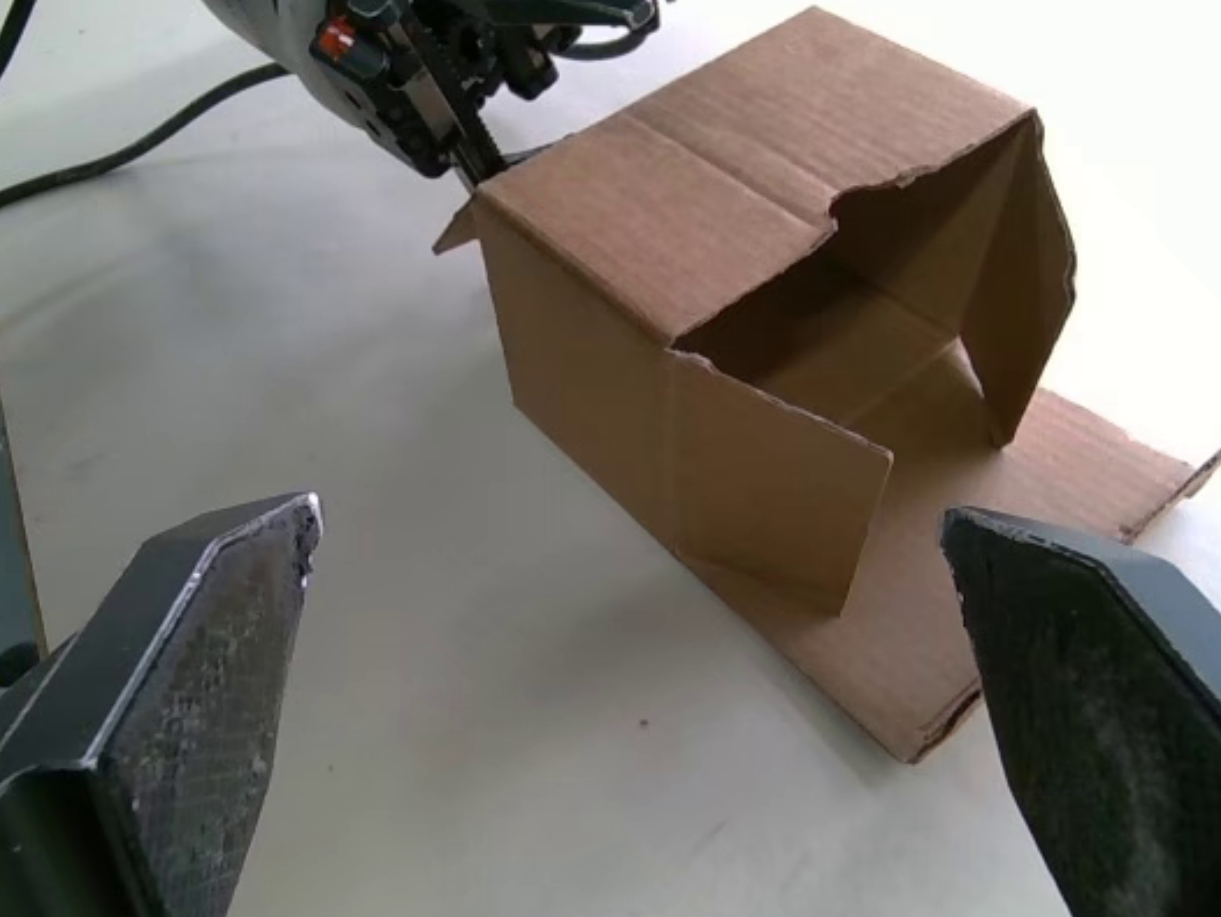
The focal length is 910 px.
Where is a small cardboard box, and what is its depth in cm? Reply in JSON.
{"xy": [832, 163], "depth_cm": 17.4}
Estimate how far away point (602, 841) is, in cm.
16.2
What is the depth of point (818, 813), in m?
0.160
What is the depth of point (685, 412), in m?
0.164
